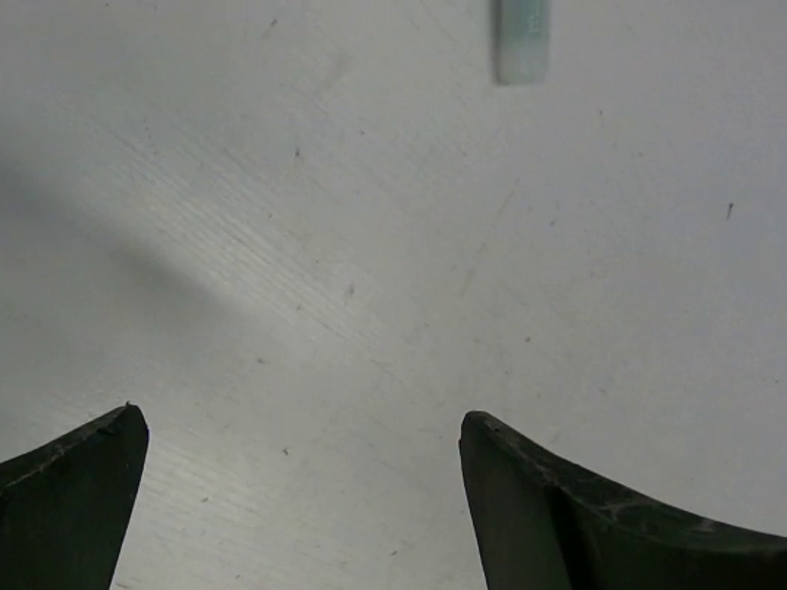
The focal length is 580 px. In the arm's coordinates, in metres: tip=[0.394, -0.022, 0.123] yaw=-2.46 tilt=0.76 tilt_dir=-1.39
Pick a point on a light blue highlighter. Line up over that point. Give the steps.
Light blue highlighter: at (529, 59)
Going straight down, the gripper lands at: (203, 342)
Gap right in the image ≈ 0.148 m
Gap up in the image ≈ 0.122 m
Image right, in the arm's axes = (cos(yaw), sin(yaw)) = (cos(-2.46), sin(-2.46)) = (-0.777, -0.630)
Image up, in the arm's axes = (-sin(yaw), cos(yaw)) = (0.630, -0.777)
Move = gap right * image right + gap up * image up = 0.148 * (-0.777, -0.630) + 0.122 * (0.630, -0.777) = (-0.038, -0.188) m
New position = tip + move = (0.394, -0.022) + (-0.038, -0.188) = (0.356, -0.210) m
Distance to move = sqrt((-0.038)^2 + (-0.188)^2) = 0.192 m
Already lined up (within 0.02 m)? 0.192 >= 0.02, so no
